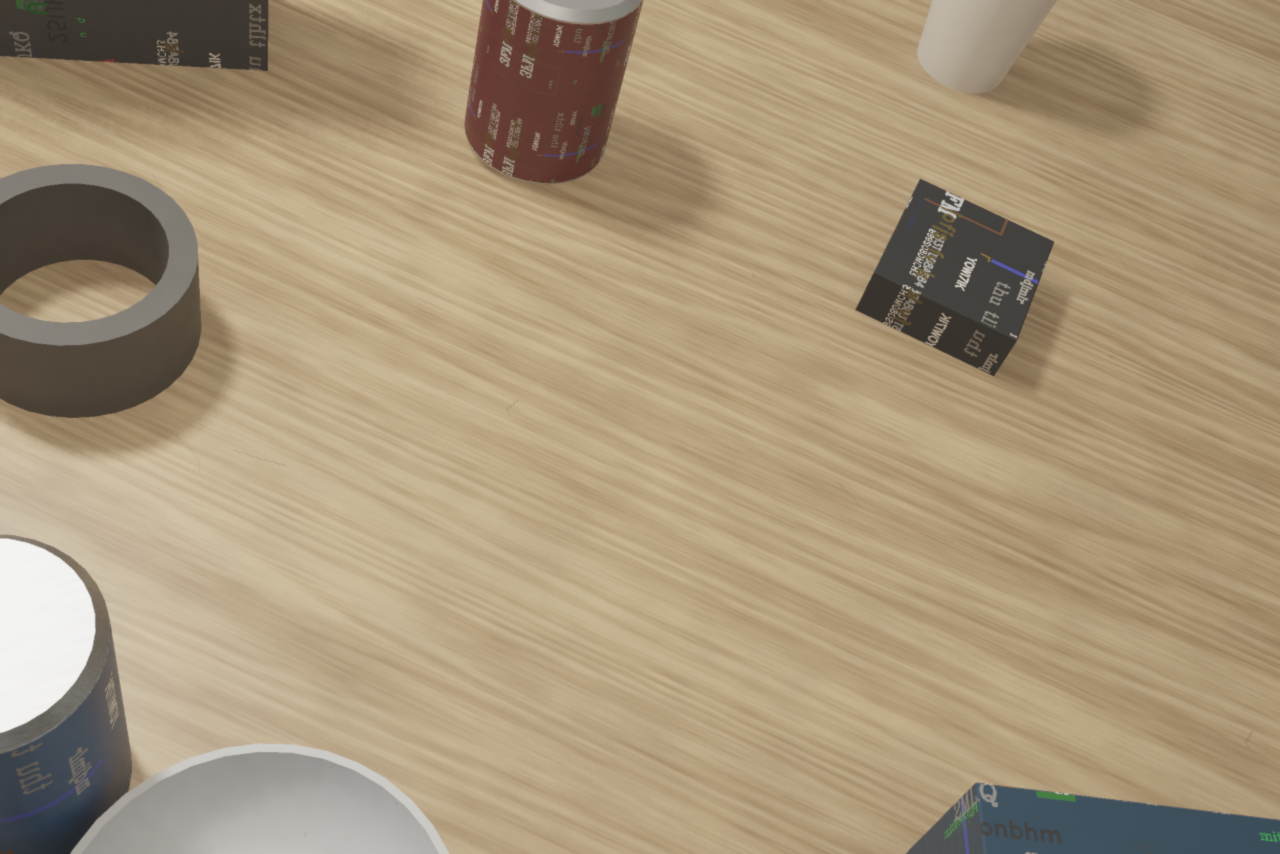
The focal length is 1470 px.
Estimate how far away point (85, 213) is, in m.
0.634
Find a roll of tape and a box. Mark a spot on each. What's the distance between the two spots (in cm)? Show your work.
Roll of tape: pixel (112, 345), depth ~ 57.9 cm
Box: pixel (957, 277), depth ~ 72.5 cm
Gap across the image ~ 36.8 cm
Depth gap = 72.5 - 57.9 = 14.6 cm
Total distance = sqrt(gap across the image**2 + depth gap**2) = sqrt(36.8**2 + 14.6**2) = 39.6 cm
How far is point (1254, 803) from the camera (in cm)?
61.7
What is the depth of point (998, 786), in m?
0.513
